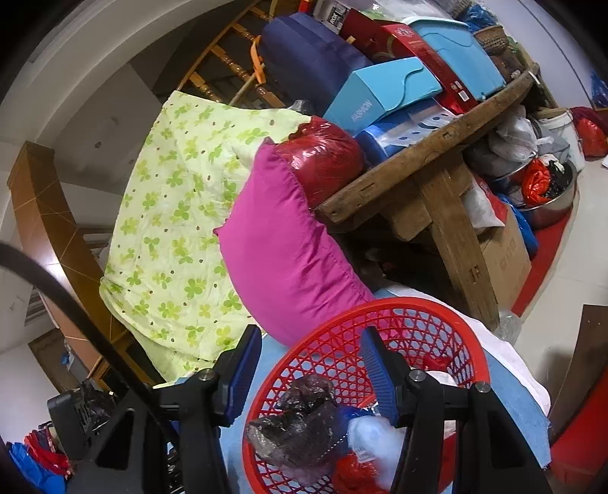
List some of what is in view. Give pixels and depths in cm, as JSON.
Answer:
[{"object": "lumpy black plastic bag", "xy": [304, 429], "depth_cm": 17.5}]

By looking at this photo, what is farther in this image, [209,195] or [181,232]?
[181,232]

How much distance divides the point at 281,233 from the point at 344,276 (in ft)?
0.36

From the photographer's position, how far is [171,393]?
0.07m

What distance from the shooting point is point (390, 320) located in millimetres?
252

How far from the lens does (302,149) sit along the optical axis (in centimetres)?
38.2

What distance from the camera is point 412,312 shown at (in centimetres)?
23.2

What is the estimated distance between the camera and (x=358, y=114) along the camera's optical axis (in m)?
0.41

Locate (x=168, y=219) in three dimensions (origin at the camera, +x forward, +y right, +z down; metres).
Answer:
(1.041, -0.724, -0.250)

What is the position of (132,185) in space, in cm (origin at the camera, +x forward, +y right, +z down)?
(100.6, -101.9, -47.5)

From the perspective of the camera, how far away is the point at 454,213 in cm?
41.8

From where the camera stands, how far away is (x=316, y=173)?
0.38 m

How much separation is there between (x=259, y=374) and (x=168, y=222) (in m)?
0.91

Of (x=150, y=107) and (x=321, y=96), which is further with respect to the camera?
(x=150, y=107)

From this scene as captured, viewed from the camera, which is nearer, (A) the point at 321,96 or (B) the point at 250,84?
(A) the point at 321,96

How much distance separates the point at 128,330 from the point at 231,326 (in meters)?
0.75

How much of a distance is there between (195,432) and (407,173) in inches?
16.73

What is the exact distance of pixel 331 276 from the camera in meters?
0.33
